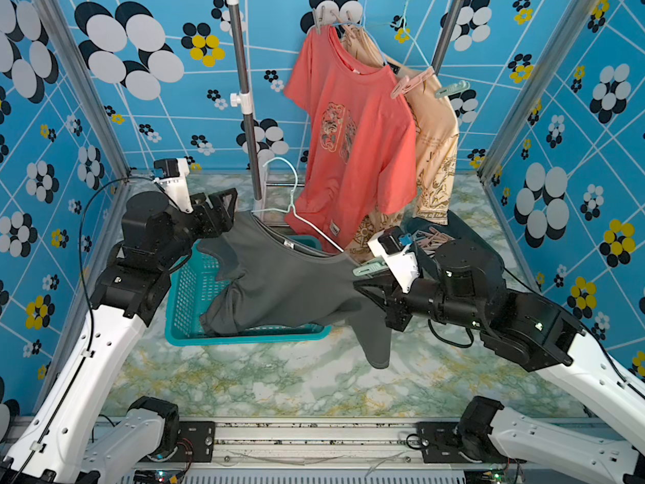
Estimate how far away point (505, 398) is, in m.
0.809
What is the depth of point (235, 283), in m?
0.880
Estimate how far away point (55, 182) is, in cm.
90.6
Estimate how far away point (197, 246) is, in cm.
91.5
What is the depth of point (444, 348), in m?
0.875
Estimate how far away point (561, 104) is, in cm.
94.4
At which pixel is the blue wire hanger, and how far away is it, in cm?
(381, 50), 77.2 cm
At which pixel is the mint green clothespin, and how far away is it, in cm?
(446, 91), 62.2 cm
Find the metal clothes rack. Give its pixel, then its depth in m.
(243, 100), 0.826 m
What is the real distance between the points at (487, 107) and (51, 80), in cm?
114.2
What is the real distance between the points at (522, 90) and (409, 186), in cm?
58.8
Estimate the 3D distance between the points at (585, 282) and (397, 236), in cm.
63.0
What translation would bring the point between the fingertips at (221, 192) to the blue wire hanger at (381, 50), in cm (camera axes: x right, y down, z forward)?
31.7, -29.3, 6.4
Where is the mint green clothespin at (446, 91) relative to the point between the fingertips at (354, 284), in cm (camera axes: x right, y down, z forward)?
14.7, -32.2, -2.2
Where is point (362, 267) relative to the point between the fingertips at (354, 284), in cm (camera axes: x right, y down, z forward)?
0.7, -3.5, -3.0
